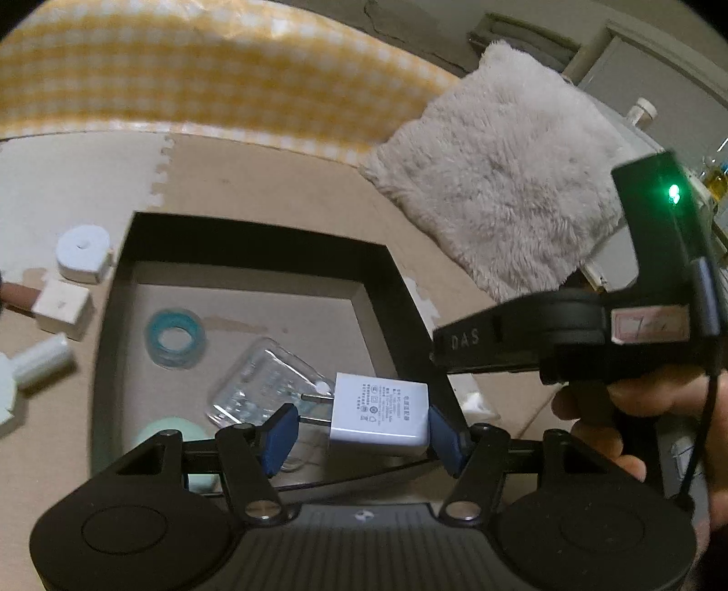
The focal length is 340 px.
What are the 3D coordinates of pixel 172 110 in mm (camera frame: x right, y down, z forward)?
(-265, -309, 343)

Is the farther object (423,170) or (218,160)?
(423,170)

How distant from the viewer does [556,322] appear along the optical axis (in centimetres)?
9.8

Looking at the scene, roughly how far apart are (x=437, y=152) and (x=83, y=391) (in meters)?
0.492

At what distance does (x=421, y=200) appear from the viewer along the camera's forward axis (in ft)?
1.503

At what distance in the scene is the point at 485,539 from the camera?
0.051 meters

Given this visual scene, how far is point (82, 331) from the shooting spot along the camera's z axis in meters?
0.173

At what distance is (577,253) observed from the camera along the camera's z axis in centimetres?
41.8

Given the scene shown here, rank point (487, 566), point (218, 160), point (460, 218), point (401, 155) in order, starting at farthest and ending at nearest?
1. point (401, 155)
2. point (460, 218)
3. point (218, 160)
4. point (487, 566)

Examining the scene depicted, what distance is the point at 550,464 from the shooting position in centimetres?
7.4

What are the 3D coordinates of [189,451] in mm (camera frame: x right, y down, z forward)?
(-52, 36, 88)

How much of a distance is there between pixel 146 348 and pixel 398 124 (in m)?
0.504

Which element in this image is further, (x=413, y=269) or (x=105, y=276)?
(x=413, y=269)

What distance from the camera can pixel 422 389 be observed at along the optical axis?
15.1 centimetres

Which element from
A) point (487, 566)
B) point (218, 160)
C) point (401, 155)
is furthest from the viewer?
point (401, 155)

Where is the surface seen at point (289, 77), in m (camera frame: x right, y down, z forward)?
(-0.100, -0.344, 0.357)

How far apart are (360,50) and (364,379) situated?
0.453m

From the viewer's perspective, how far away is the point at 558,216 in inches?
15.10

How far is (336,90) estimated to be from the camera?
0.399 metres

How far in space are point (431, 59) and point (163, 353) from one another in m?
1.834

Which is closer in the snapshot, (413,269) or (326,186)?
(413,269)

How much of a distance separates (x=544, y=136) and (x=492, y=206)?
0.438ft

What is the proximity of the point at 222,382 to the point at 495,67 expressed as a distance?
57.2 cm
